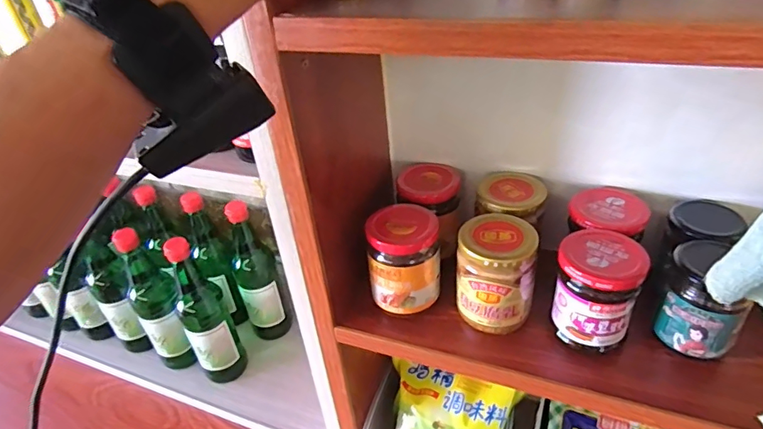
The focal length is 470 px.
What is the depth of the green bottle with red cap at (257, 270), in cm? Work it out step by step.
Edge pixels: (232, 200), (277, 338)
Actual span ≈ 22.6 cm
Span in the image = √((277 − 232)² + (338 − 200)²) = 145 px
Depth = focal length × actual span / span in the image = 470 × 22.6 / 145 = 73.3 cm
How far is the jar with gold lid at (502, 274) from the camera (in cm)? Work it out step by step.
Edge pixels: (497, 213), (497, 334)
Actual span ≈ 10.7 cm
Span in the image = 334 − 213 = 121 px
Depth = focal length × actual span / span in the image = 470 × 10.7 / 121 = 41.6 cm
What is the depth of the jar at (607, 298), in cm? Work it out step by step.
Edge pixels: (600, 229), (600, 352)
Actual span ≈ 10.4 cm
Span in the image = 352 − 229 = 123 px
Depth = focal length × actual span / span in the image = 470 × 10.4 / 123 = 39.7 cm
